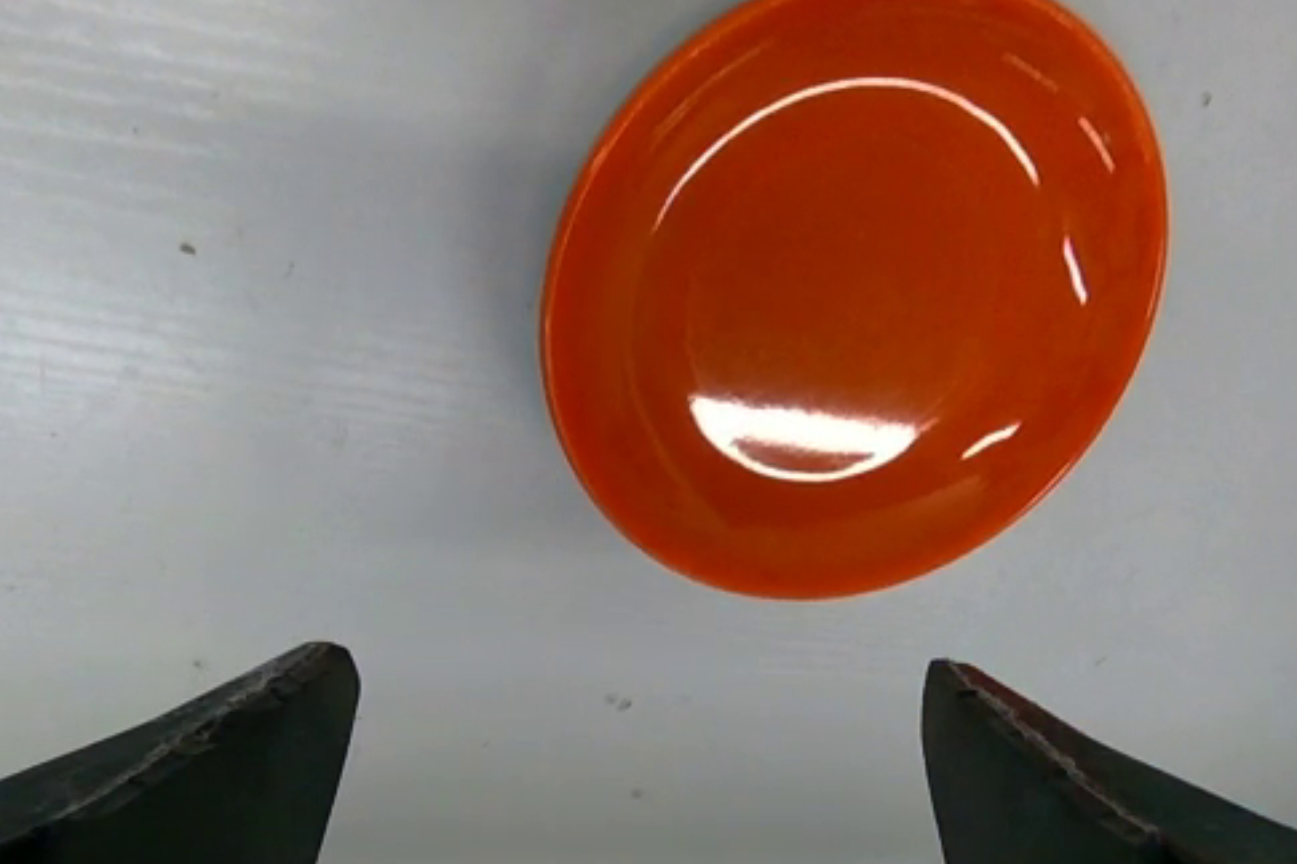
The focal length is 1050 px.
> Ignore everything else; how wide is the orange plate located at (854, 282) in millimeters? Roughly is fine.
149
